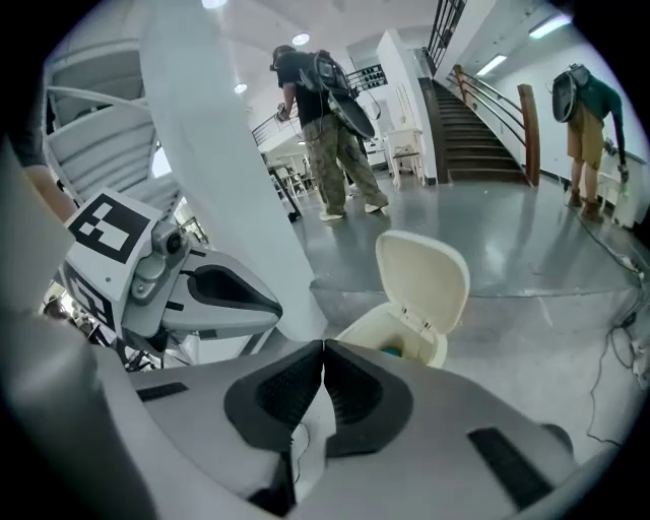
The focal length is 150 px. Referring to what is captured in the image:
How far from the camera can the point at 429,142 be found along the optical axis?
50.90 inches

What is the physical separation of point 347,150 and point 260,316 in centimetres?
141.7

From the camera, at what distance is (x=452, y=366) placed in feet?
1.348

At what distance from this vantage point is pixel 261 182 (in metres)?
0.505

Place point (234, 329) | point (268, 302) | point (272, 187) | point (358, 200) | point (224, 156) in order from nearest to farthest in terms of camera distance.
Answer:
1. point (234, 329)
2. point (268, 302)
3. point (224, 156)
4. point (272, 187)
5. point (358, 200)

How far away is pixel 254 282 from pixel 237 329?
5.5 centimetres

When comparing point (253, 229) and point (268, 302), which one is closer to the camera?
point (268, 302)

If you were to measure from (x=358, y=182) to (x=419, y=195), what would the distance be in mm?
724

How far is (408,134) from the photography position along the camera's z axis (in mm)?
1538

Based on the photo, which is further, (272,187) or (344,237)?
(344,237)

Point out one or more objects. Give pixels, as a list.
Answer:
- walking person (330, 132)
- bin (391, 337)

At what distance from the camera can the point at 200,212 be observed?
1.407 feet

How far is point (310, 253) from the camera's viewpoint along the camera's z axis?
1073 millimetres

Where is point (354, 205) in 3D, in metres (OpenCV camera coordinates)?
(0.323, -0.670, 1.735)

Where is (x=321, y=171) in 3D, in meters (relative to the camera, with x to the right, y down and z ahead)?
(-0.057, -0.809, 1.238)

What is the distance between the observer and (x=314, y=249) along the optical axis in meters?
1.101

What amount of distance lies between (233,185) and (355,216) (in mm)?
1154

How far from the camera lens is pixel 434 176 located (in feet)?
4.957
